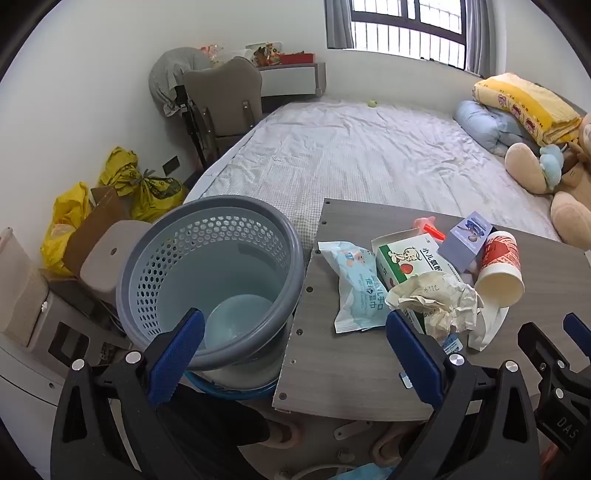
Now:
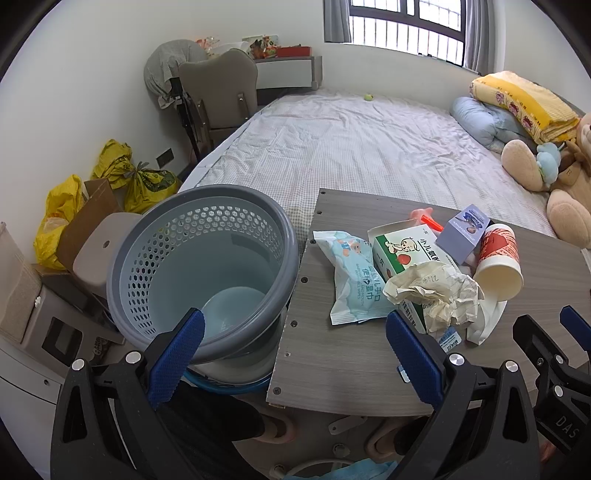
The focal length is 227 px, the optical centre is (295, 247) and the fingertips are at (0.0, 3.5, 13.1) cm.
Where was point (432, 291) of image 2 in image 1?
[433, 301]
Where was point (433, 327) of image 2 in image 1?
[433, 335]
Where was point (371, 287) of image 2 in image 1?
[374, 296]
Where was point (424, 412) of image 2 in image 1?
[427, 417]
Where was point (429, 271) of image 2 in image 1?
[430, 281]
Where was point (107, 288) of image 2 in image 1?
[116, 296]
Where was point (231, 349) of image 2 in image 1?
[238, 356]
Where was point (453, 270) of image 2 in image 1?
[454, 279]
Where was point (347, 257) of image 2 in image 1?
[351, 268]
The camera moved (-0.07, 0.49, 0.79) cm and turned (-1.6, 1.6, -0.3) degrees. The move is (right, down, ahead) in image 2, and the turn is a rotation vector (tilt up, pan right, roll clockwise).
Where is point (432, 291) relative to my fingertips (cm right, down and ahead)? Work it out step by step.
Match in image 1: (433, 301)
Lens distortion: too large to triangulate
Depth: about 15.7 cm
Right of the camera: about 11.1 cm
Down from the camera: about 3.6 cm
From the fingertips = (right, down, depth) - fingertips = (11.1, 3.6, 15.7) - (0.0, 3.5, 13.1) = (11.1, 0.1, 2.6) cm
Between the fingers? no
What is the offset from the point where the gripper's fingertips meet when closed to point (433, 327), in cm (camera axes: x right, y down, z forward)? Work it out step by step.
Match in image 1: (433, 335)
Lens distortion: too large to triangulate
Depth: about 15.2 cm
Right of the camera: about 11.2 cm
Down from the camera: about 6.5 cm
From the fingertips = (right, down, depth) - fingertips = (11.2, 6.5, 15.2) - (0.0, 3.5, 13.1) = (11.2, 3.0, 2.1) cm
Between the fingers? no
